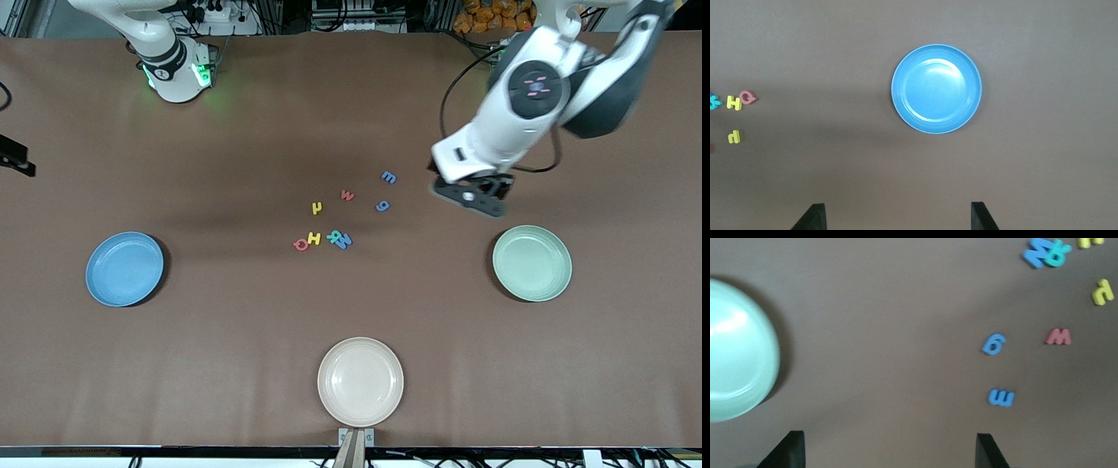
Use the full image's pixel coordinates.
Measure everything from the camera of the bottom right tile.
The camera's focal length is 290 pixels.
L/R offset to the green plate at pixel x=716, y=350 from the tips, in cm?
Left 26.2 cm
tcp to the green plate at pixel x=716, y=350 along the approach axis, how far
Report lengths in cm.
About 24.4 cm
vertical offset of the green plate at pixel x=716, y=350 from the tool axis in the end effector's frame, in cm?
Up 2.3 cm
